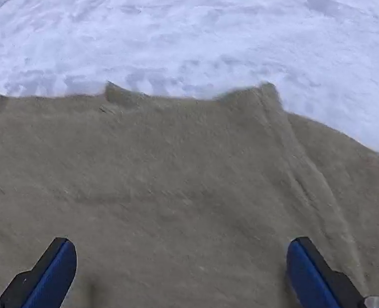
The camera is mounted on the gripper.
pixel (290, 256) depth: 10.9 centimetres
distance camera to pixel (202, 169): 17.6 centimetres
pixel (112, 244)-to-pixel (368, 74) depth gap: 6.7 centimetres
